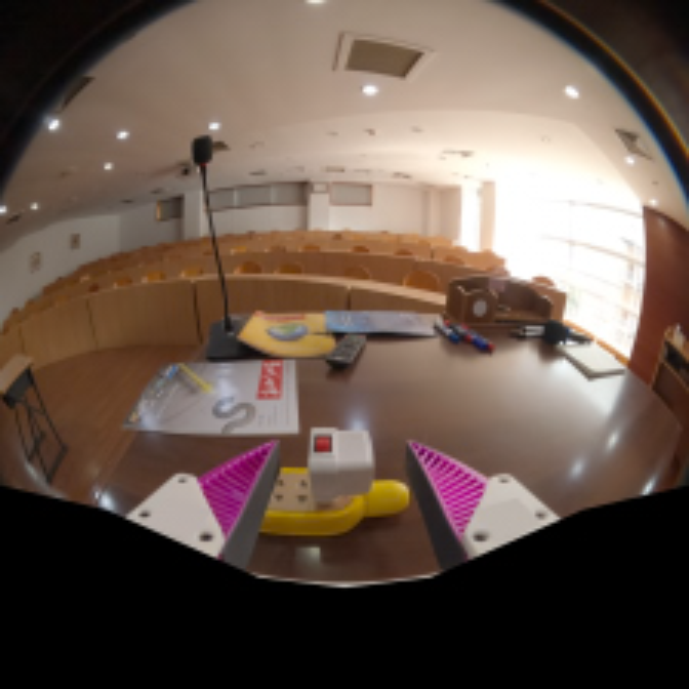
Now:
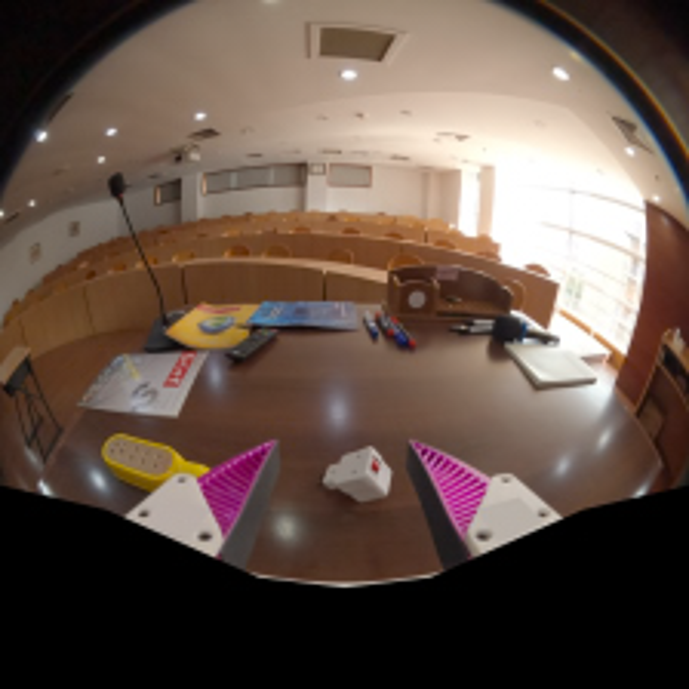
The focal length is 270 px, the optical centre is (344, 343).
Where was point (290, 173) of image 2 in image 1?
[292, 192]
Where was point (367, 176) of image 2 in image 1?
[368, 195]
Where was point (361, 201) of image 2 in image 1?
[363, 220]
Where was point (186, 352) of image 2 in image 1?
[266, 359]
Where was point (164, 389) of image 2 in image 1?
[260, 401]
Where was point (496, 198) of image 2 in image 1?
[497, 213]
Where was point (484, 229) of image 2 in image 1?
[487, 244]
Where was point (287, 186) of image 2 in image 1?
[289, 204]
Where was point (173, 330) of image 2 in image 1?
[245, 336]
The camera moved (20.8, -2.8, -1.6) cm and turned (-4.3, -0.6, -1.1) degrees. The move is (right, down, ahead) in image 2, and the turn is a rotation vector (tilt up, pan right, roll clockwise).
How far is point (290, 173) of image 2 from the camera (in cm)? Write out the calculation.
Same point in image 1: (292, 192)
Lens distortion: too large to triangulate
Estimated depth ≈ 594.4 cm
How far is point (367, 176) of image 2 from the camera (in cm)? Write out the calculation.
Same point in image 1: (368, 195)
Lens distortion: too large to triangulate
Estimated depth ≈ 606.3 cm
